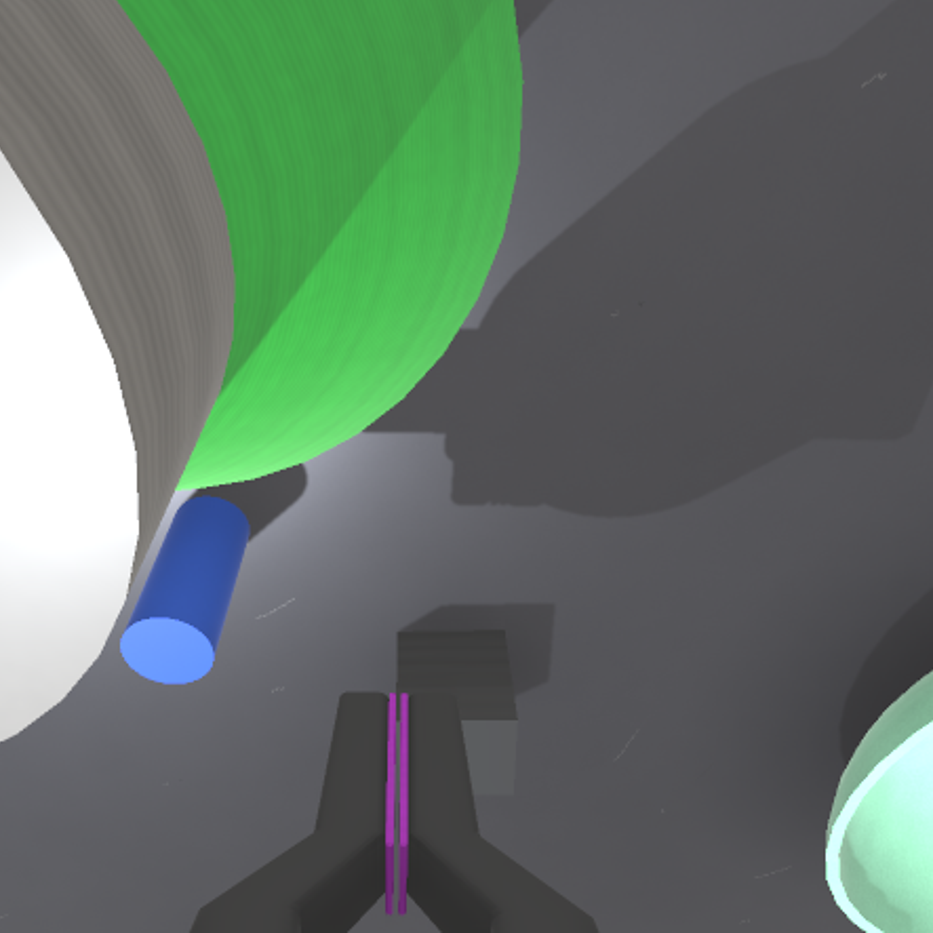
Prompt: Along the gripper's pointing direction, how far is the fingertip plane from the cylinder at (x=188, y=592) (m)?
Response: 0.022 m

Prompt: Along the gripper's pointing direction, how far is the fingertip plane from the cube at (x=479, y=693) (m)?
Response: 0.032 m

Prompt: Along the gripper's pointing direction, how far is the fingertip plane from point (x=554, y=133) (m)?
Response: 0.056 m

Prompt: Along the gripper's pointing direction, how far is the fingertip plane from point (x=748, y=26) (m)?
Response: 0.056 m

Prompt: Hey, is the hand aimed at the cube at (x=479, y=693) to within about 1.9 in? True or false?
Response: True

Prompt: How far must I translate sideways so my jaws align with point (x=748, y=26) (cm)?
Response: Right by 5.6 cm

